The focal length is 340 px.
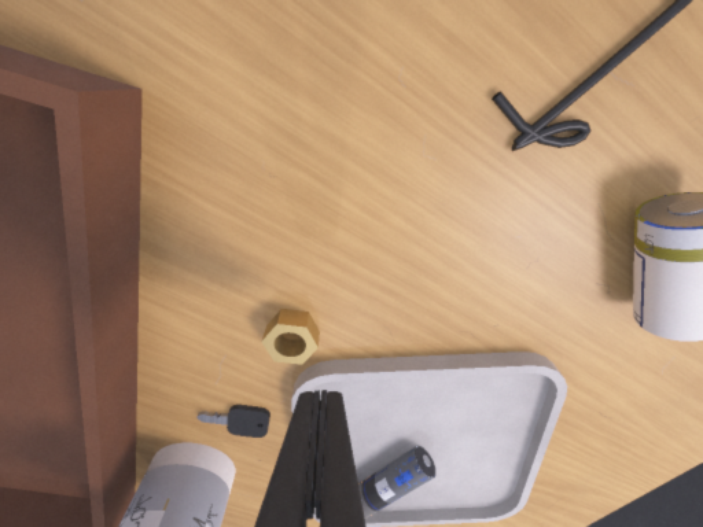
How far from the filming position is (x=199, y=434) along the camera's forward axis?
232 millimetres

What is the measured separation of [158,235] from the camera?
16.2 cm

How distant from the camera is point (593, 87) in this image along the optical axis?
0.14 m

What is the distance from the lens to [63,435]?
0.23 meters

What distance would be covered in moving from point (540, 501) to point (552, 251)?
9.26 inches

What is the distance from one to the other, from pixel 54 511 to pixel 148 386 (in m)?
0.14

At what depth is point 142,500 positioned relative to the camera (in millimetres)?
206

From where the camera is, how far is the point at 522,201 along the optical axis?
0.16 metres

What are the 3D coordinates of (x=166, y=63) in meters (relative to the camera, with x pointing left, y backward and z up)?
(0.070, -0.129, 0.076)

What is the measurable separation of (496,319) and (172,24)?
198 millimetres

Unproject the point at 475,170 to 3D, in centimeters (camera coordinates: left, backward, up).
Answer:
(-5.5, -15.1, 4.1)

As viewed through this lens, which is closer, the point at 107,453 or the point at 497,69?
the point at 497,69

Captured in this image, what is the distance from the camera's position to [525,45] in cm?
12.9

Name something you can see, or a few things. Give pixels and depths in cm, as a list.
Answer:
- key [240, 420]: 22.0 cm
- tray [452, 424]: 22.7 cm
- nut [290, 346]: 18.9 cm
- battery [396, 479]: 22.7 cm

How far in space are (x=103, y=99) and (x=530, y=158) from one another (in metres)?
0.16

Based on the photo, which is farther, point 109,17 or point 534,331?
point 534,331

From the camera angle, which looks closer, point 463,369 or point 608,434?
point 463,369

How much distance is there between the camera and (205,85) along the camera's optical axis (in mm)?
133
